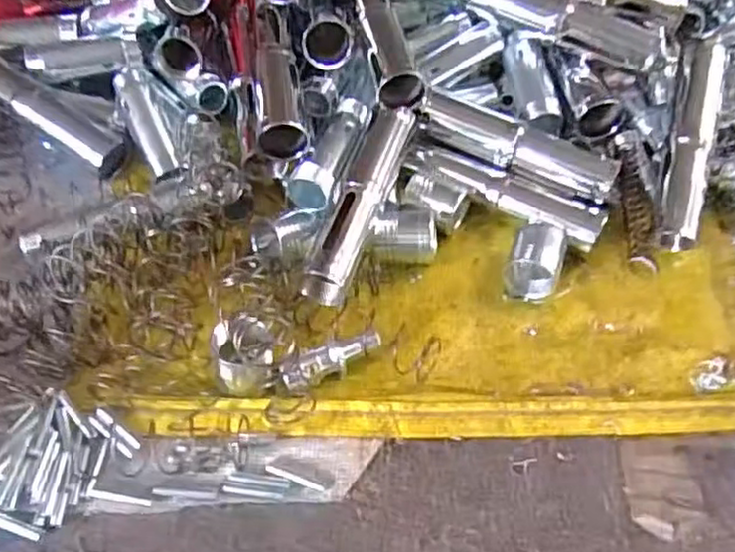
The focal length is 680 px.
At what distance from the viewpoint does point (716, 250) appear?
40.1cm

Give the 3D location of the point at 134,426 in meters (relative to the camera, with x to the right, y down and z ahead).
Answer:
(-0.109, 0.071, 0.320)

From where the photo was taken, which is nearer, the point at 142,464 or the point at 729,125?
the point at 142,464

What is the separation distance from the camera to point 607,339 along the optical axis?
0.362 metres

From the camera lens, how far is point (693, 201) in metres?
0.391

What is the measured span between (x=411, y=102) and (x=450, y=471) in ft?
0.686

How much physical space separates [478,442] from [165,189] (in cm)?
22.3

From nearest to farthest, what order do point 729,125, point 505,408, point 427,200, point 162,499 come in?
point 162,499 < point 505,408 < point 427,200 < point 729,125

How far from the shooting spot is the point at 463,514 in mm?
306

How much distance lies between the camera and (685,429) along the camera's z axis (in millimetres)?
331

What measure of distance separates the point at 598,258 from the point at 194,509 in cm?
25.9

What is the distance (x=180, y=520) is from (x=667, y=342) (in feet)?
0.861

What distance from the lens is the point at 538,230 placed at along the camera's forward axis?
0.376 m

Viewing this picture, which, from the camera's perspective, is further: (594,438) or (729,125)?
(729,125)

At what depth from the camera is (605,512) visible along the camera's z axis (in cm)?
30.8

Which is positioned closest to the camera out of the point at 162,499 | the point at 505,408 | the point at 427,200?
the point at 162,499

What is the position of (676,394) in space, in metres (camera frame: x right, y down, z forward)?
(0.156, 0.060, 0.343)

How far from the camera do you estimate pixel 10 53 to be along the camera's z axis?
44.6cm

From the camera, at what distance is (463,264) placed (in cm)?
39.1

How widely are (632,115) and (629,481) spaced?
0.779 feet

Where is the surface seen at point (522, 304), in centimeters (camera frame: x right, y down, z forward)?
(8.6, 1.6, 37.8)

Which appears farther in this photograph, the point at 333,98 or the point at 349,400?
the point at 333,98

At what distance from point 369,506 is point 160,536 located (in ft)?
0.301
